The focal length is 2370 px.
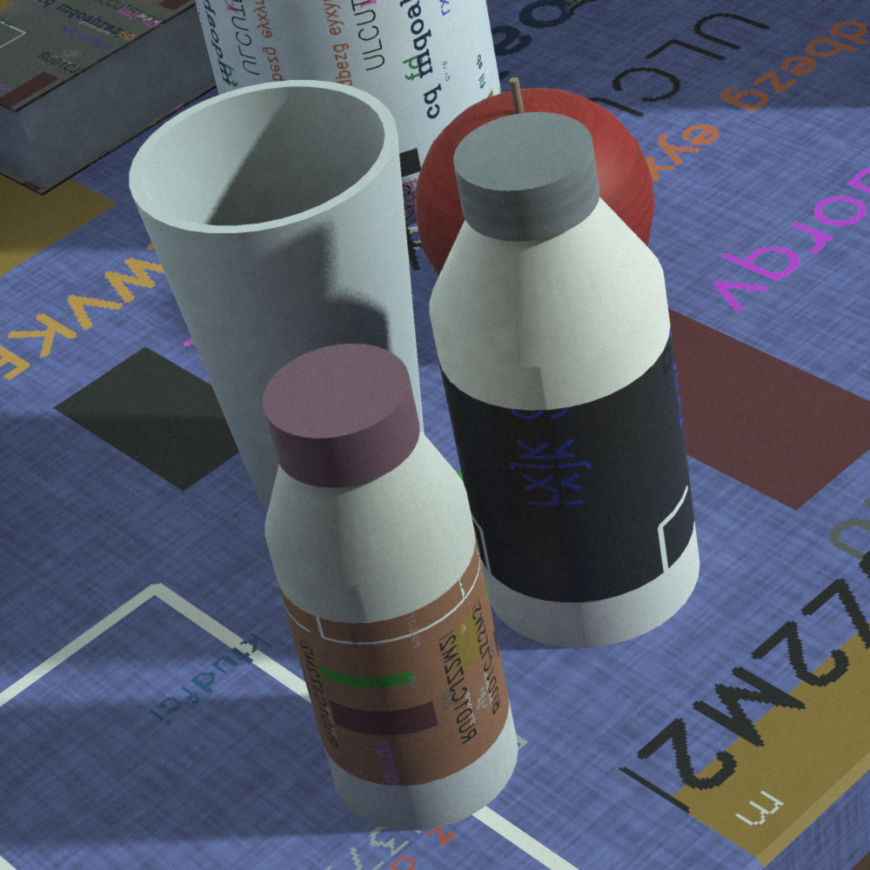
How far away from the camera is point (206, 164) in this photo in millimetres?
591

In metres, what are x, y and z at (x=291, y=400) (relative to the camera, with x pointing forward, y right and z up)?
(0.475, -0.029, 0.007)

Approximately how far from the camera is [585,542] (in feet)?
1.776

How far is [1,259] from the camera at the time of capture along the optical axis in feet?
2.408

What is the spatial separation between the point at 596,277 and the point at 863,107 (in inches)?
9.56

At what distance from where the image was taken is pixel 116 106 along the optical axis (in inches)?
30.25

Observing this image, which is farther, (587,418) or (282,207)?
(282,207)

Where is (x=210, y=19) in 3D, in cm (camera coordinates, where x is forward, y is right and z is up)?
(68.1, -6.5, 11.9)

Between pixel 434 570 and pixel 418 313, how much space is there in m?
0.202

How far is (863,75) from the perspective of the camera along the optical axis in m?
0.735

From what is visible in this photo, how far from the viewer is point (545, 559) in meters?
0.547

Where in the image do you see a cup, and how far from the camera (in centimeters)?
[286, 263], 54.6 centimeters

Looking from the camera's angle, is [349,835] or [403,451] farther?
[349,835]

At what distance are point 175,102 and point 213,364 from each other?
0.746 ft

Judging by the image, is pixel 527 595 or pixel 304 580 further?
pixel 527 595

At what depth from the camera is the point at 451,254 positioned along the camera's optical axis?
20.60 inches

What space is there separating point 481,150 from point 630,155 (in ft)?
0.449

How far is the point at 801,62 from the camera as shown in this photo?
0.747 meters
